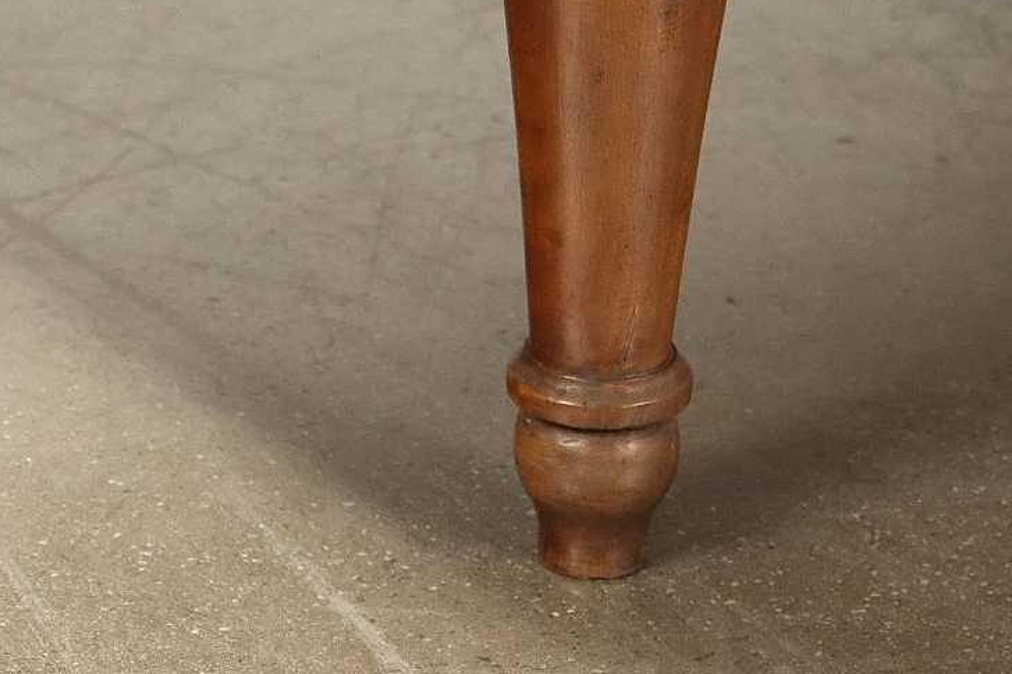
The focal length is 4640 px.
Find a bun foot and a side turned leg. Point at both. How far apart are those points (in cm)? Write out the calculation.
Bun foot: at (596, 493), depth ≈ 145.5 cm
Side turned leg: at (609, 107), depth ≈ 140.4 cm
Difference across the image ≈ 12.4 cm
Depth difference = 145.5 - 140.4 = 5.1 cm
Straight-line distance = √(difference across the image² + depth difference²) = √(12.4² + 5.1²) = 13.4 cm
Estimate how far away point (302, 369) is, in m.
1.637
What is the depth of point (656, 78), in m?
1.400
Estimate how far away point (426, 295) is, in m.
1.690
